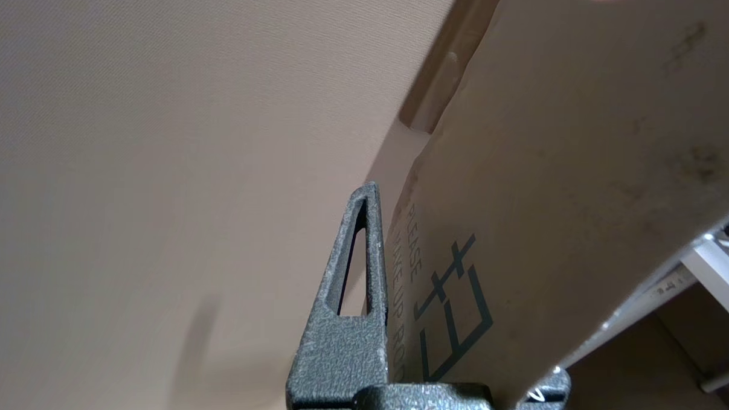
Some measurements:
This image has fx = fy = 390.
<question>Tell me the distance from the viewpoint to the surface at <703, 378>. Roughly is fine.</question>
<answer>1659 millimetres</answer>
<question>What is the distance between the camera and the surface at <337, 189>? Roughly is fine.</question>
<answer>425 millimetres</answer>
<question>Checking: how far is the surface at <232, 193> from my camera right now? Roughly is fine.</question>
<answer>398 millimetres</answer>
